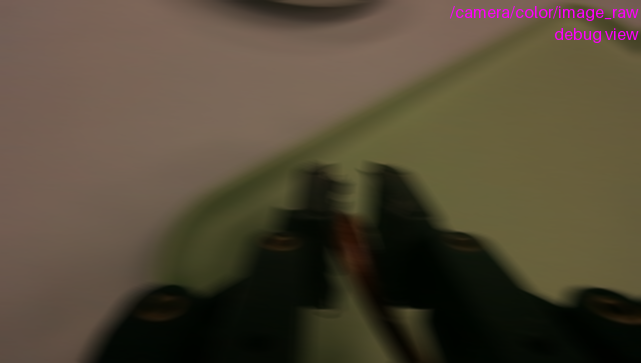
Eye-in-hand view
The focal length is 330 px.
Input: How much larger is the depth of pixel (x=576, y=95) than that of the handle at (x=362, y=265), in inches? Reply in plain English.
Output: Behind the handle at (x=362, y=265), at a greater camera distance, sits pixel (x=576, y=95), by 5.2 inches.
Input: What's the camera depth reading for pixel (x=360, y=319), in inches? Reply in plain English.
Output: Pixel (x=360, y=319) has a depth from the camera of 4.5 inches.
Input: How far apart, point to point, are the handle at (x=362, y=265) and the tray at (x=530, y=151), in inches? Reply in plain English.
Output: Going straight from the handle at (x=362, y=265) to the tray at (x=530, y=151) covers 5.7 inches.
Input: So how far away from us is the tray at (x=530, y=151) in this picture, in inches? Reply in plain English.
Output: The tray at (x=530, y=151) is at a depth of 7.1 inches.
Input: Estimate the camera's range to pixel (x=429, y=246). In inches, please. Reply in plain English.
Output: The camera is separated from pixel (x=429, y=246) by 2.9 inches.
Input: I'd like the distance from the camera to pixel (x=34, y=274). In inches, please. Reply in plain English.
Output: Pixel (x=34, y=274) lies at roughly 4.2 inches from the camera.
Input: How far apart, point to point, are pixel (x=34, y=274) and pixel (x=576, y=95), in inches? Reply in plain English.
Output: The 3D distance between pixel (x=34, y=274) and pixel (x=576, y=95) comes to 11.9 inches.
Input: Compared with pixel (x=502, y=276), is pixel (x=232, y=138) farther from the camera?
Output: Yes
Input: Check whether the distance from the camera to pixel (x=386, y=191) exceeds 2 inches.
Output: Yes
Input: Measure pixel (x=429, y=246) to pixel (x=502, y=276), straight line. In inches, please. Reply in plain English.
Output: As the crow flies, pixel (x=429, y=246) to pixel (x=502, y=276) is 0.6 inches.
